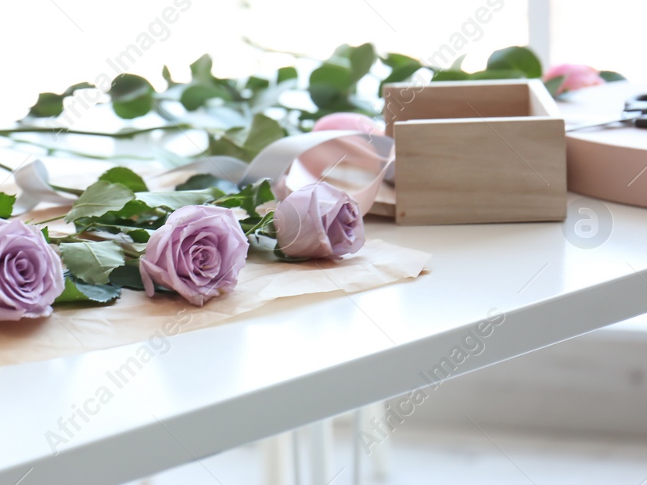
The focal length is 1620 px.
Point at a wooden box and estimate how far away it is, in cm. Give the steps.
Location: (476, 152)
Endpoints: (387, 134), (566, 165)
Size in the image = sqrt((566 - 387)^2 + (165 - 134)^2) = 182 px
Real size: about 13.7 cm
Depth = focal length * real size / size in the image = 1620 * 13.7 / 182 = 121.9 cm
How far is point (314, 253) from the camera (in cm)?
115.2
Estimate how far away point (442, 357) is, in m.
1.031
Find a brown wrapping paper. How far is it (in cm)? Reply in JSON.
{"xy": [127, 307], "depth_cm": 109.6}
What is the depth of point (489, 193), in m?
1.232
